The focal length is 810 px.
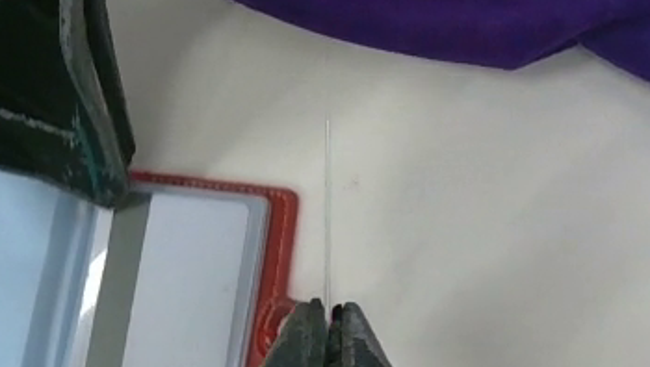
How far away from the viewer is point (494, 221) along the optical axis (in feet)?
0.95

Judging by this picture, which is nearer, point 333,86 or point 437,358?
point 437,358

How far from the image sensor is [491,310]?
28.2 cm

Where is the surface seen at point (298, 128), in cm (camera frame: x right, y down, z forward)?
(-1.0, -2.0, 30.3)

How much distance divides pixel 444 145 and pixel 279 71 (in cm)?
6.9

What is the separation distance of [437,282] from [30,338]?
0.14 metres

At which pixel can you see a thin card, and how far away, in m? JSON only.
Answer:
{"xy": [327, 177], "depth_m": 0.297}

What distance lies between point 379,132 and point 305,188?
0.114 feet

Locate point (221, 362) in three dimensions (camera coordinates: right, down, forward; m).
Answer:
(-0.036, 0.062, 0.276)

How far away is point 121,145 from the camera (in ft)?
0.94

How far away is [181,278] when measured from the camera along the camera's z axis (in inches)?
11.23

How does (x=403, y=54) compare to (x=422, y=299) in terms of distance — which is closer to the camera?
(x=422, y=299)

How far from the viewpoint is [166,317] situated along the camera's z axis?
0.28 m

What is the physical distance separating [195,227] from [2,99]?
0.08 meters

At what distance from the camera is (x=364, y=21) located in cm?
30.1

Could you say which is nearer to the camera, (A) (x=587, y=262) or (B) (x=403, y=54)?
(A) (x=587, y=262)

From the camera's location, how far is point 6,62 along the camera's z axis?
23.3cm

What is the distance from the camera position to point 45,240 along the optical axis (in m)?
0.29
